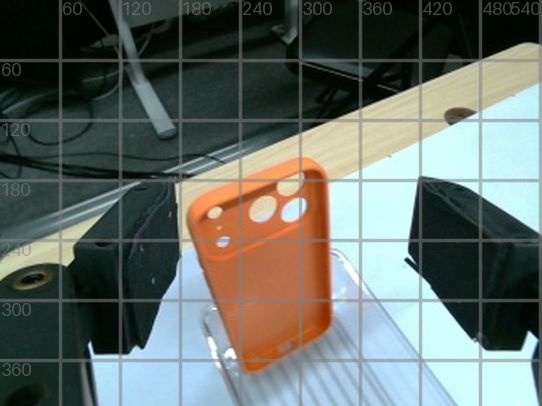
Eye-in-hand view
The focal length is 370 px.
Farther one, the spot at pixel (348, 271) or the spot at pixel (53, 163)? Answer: The spot at pixel (53, 163).
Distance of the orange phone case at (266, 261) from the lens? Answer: Around 21.2 cm.
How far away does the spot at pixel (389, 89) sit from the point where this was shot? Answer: Around 87.0 cm.
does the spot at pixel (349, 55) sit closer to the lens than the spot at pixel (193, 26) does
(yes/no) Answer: Yes.
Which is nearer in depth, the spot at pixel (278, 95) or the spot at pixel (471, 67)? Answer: The spot at pixel (471, 67).
